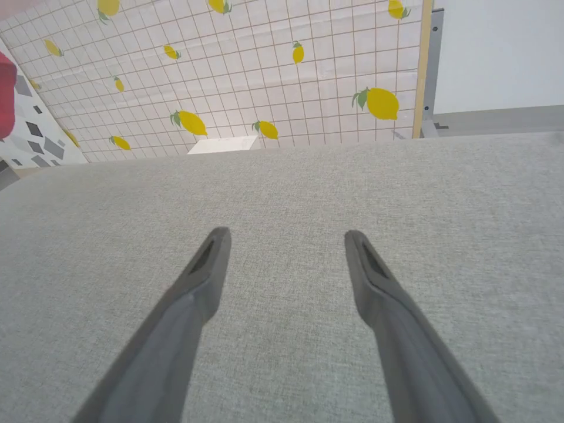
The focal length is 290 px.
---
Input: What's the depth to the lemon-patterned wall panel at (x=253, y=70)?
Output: 0.790 meters
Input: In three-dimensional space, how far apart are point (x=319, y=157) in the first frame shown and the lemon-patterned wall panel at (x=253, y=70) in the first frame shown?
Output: 0.573 meters
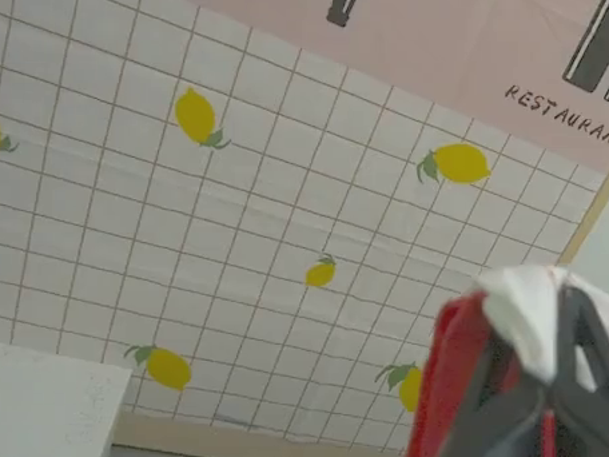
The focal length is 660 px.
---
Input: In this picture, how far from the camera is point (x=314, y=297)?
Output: 0.875 meters
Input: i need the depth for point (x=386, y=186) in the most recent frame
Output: 0.797 meters
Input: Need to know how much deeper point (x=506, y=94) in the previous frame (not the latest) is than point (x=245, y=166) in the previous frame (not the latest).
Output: 0.495 meters
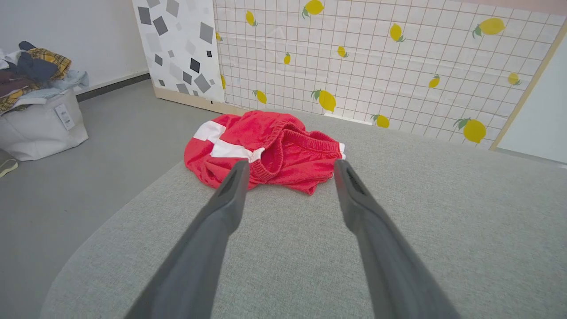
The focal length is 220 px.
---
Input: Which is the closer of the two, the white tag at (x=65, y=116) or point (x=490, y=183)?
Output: Point (x=490, y=183)
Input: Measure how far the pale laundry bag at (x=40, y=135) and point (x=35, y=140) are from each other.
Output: 0.032 meters
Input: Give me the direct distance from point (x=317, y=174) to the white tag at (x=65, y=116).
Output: 1.191 meters
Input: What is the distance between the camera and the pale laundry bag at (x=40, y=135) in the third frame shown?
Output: 0.887 meters
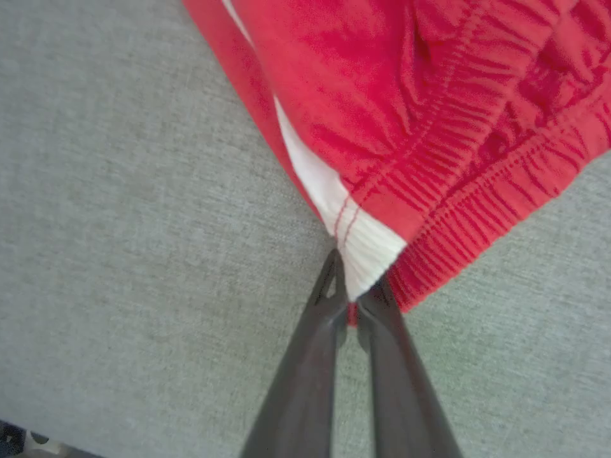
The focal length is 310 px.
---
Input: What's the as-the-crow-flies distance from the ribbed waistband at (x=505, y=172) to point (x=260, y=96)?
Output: 0.074 meters
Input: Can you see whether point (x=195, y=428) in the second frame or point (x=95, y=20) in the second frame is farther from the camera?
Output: Point (x=195, y=428) in the second frame
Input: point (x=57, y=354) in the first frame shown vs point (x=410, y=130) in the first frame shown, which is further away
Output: Point (x=410, y=130) in the first frame shown
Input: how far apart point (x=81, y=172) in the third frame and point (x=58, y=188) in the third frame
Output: 0.097 meters
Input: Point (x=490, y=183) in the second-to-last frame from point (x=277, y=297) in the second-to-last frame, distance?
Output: 0.348 meters
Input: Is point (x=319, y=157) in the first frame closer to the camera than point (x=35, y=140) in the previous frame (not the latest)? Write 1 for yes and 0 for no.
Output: 1
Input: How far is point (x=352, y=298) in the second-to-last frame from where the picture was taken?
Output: 0.193 meters
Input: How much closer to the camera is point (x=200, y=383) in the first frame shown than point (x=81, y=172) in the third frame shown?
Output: 0.731 meters
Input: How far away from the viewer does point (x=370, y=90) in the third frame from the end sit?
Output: 0.743 meters
